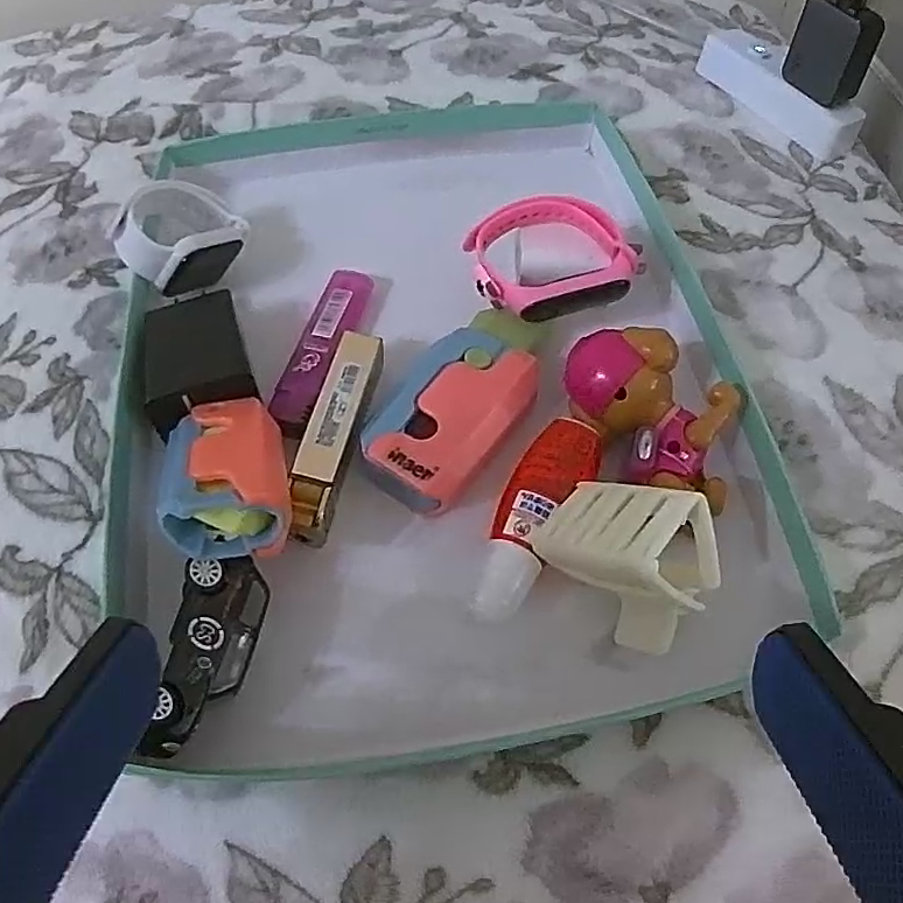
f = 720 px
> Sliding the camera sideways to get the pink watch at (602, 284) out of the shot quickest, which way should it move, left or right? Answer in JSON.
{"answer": "left"}
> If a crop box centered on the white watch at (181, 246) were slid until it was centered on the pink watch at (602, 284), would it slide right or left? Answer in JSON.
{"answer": "right"}
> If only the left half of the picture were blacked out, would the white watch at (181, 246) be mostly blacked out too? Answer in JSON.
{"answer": "yes"}
